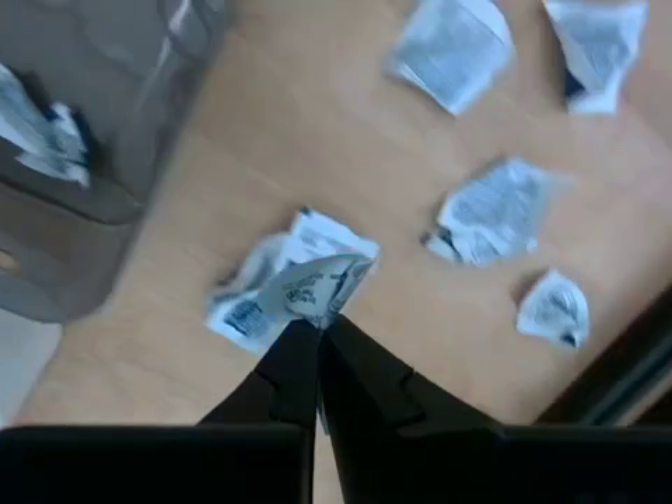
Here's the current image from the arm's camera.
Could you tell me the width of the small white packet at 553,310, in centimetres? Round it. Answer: 3 centimetres
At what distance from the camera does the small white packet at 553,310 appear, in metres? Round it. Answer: 0.24 metres
